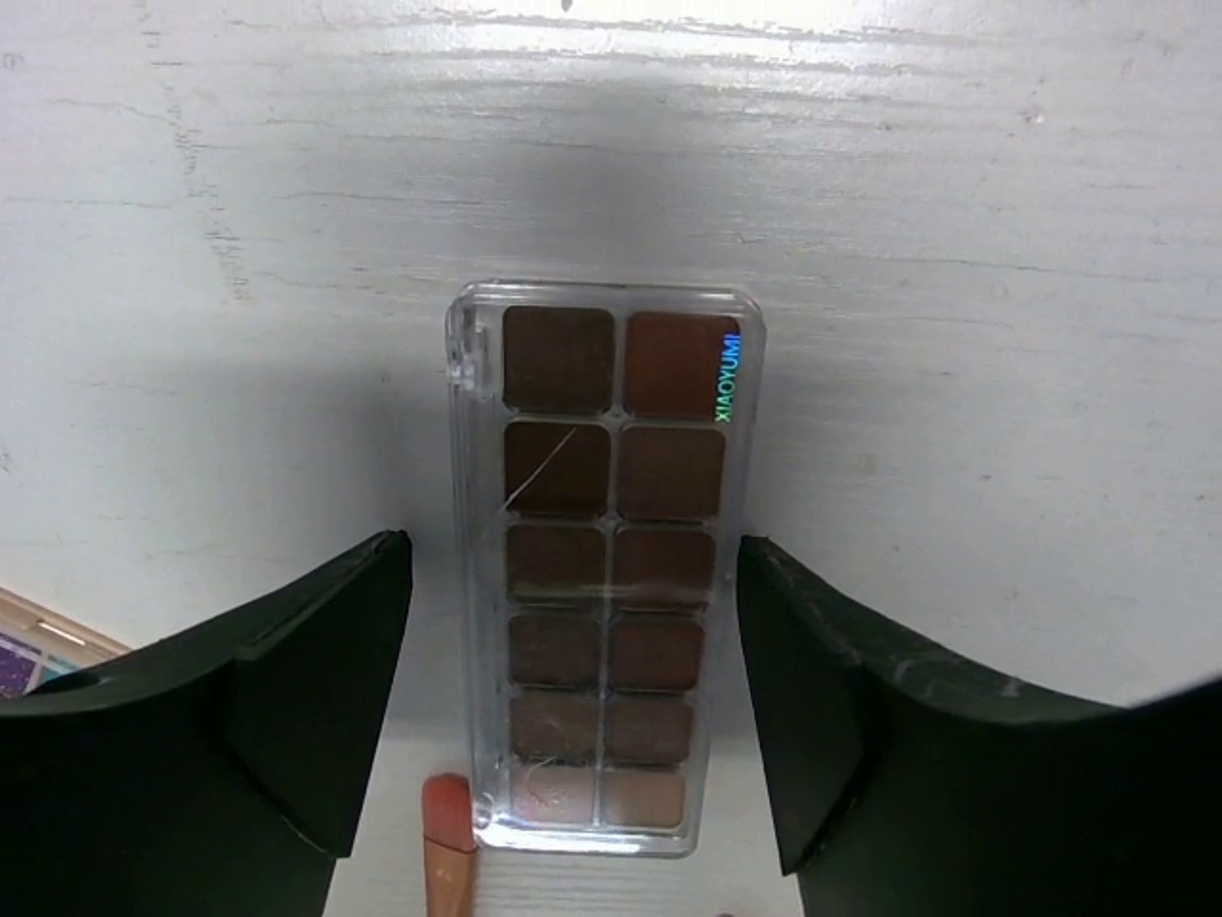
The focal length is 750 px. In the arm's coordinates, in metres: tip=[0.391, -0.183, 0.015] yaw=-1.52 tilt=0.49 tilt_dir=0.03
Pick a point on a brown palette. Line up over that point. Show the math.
Brown palette: pixel (596, 633)
Spot straight below the gripper: (569, 550)
Gap right in the picture ~ 0.005 m
Gap up in the picture ~ -0.018 m
Picture right, in the arm's axes = (cos(yaw), sin(yaw)) = (cos(-1.52), sin(-1.52)) = (0.051, -0.999)
Picture up, in the arm's axes = (-sin(yaw), cos(yaw)) = (0.999, 0.051)
Move = gap right * picture right + gap up * picture up = 0.005 * (0.051, -0.999) + (-0.018) * (0.999, 0.051) = (-0.018, -0.006) m
New position = tip + move = (0.391, -0.183) + (-0.018, -0.006) = (0.373, -0.189) m
Length of the move = sqrt((-0.018)**2 + (-0.006)**2) = 0.019 m
Lined up before the move (within 0.02 m)? 0.019 < 0.02, so yes
